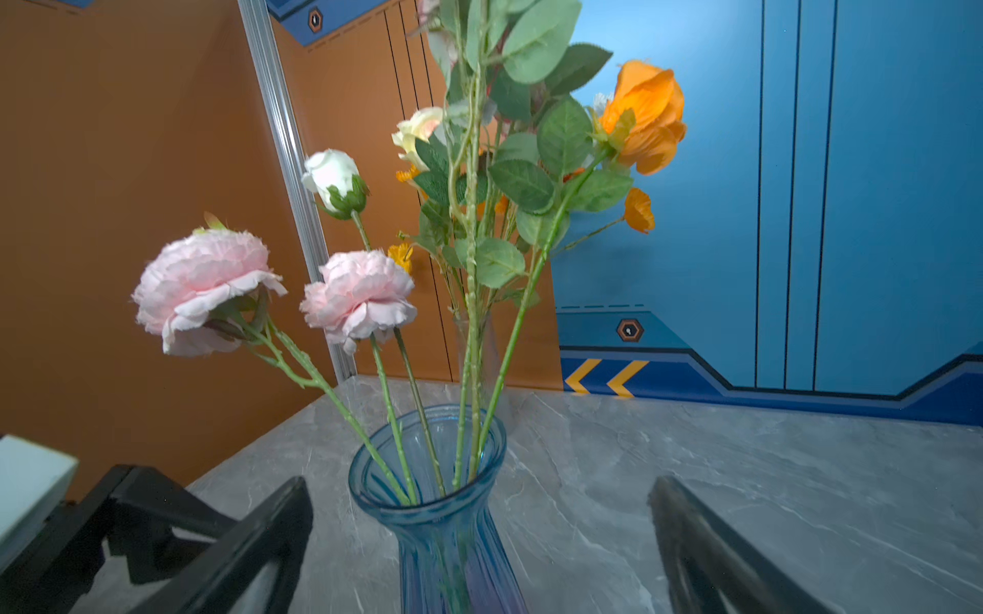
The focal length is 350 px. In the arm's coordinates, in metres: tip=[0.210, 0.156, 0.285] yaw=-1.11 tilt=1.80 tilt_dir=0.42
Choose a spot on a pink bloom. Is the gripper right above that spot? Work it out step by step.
Pink bloom: pixel (210, 267)
Spot straight below the gripper: below the picture
Error right in the picture ≈ -0.134 m
Error up in the picture ≈ 0.106 m
Picture right, in the arm's axes = (cos(yaw), sin(yaw)) = (cos(-1.11), sin(-1.11)) = (0.445, -0.896)
Picture up, in the arm's axes = (-sin(yaw), cos(yaw)) = (0.896, 0.445)
Move = error right * picture right + error up * picture up = -0.134 * (0.445, -0.896) + 0.106 * (0.896, 0.445) = (0.035, 0.167) m
New position = tip + move = (0.210, 0.156) + (0.035, 0.167) = (0.245, 0.323) m
Distance to move = sqrt(0.035^2 + 0.167^2) = 0.171 m
Lined up (within 0.02 m)? 0.171 >= 0.02, so no
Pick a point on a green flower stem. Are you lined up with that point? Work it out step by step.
Green flower stem: pixel (428, 431)
Spot straight below the gripper: below the picture
Error right in the picture ≈ -0.047 m
Error up in the picture ≈ 0.142 m
Picture right, in the arm's axes = (cos(yaw), sin(yaw)) = (cos(-1.11), sin(-1.11)) = (0.445, -0.896)
Picture up, in the arm's axes = (-sin(yaw), cos(yaw)) = (0.896, 0.445)
Move = error right * picture right + error up * picture up = -0.047 * (0.445, -0.896) + 0.142 * (0.896, 0.445) = (0.106, 0.105) m
New position = tip + move = (0.210, 0.156) + (0.106, 0.105) = (0.316, 0.261) m
Distance to move = sqrt(0.106^2 + 0.105^2) = 0.149 m
Lined up (within 0.02 m)? 0.149 >= 0.02, so no
